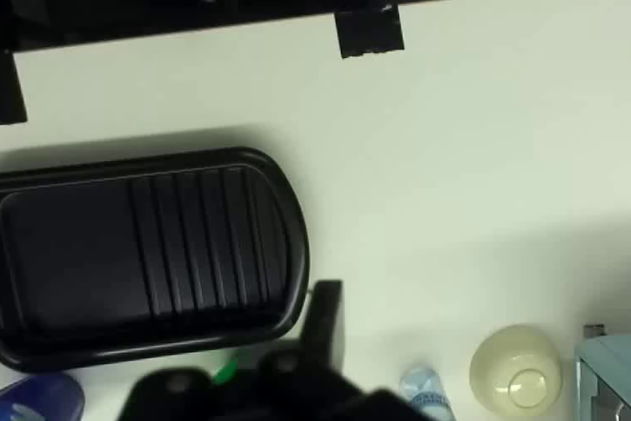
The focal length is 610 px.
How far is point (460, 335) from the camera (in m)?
0.53
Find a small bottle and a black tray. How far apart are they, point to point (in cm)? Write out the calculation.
Small bottle: at (421, 382), depth ≈ 50.2 cm
Black tray: at (130, 260), depth ≈ 48.7 cm
Offset in the image plane ≈ 25.2 cm
Depth offset = 50.2 − 48.7 = 1.5 cm
Distance = √(offset in the image plane² + depth offset²) = √(25.2² + 1.5²) = 25.2 cm
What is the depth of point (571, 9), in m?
0.49
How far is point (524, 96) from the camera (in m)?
0.50
